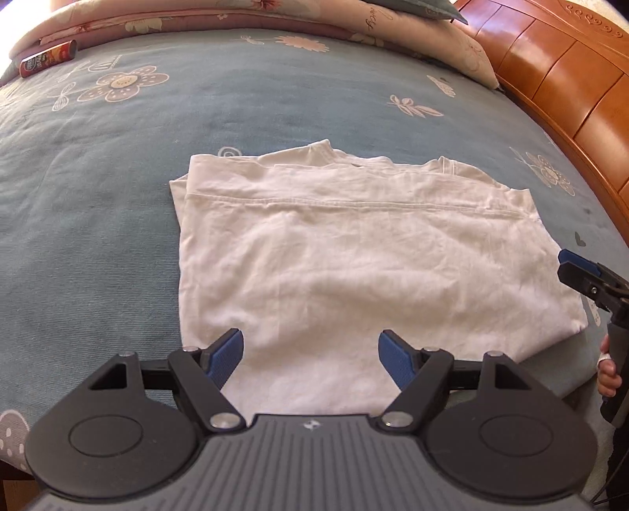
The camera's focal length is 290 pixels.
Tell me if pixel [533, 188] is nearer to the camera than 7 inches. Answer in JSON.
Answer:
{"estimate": false}
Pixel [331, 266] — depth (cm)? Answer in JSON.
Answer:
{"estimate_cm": 22.0}
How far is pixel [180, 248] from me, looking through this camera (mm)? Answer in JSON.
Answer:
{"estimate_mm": 202}
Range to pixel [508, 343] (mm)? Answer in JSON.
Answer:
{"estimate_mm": 218}
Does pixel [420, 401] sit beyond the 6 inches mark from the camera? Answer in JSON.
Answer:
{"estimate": false}
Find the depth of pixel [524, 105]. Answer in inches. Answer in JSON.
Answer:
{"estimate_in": 31.4}
